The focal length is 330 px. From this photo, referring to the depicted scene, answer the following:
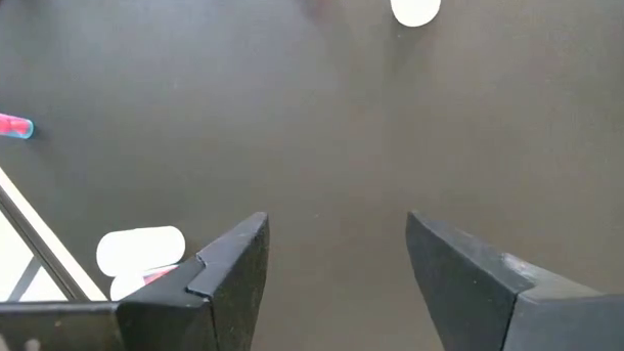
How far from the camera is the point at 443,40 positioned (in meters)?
0.237

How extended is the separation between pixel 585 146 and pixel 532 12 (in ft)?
0.312

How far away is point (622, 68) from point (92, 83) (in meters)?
0.452

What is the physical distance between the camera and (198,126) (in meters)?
0.302

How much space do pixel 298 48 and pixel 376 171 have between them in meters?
0.122

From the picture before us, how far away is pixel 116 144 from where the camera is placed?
1.099 feet

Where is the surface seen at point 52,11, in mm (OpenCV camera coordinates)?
(-302, -191, 388)

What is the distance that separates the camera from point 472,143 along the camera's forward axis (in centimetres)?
22.4

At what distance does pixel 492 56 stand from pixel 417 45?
0.051m

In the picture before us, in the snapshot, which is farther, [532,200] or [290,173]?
[290,173]

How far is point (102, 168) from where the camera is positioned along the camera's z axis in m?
0.338

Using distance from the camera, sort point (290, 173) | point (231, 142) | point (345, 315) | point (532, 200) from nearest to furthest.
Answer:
point (532, 200)
point (345, 315)
point (290, 173)
point (231, 142)

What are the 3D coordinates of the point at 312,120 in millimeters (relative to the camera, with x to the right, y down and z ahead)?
(0, -44, 265)

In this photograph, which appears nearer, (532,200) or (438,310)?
(438,310)

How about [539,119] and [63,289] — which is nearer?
[539,119]

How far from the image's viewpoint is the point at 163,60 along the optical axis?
1.062 ft

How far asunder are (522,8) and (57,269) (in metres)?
0.474

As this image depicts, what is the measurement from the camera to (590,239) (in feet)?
0.647

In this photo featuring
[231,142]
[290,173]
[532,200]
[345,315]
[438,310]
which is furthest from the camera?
[231,142]

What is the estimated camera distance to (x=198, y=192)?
296 mm

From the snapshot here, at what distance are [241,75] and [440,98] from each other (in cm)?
16.6

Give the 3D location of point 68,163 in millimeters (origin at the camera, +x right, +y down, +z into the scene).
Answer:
(-261, -13, 356)

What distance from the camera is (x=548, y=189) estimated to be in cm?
20.7
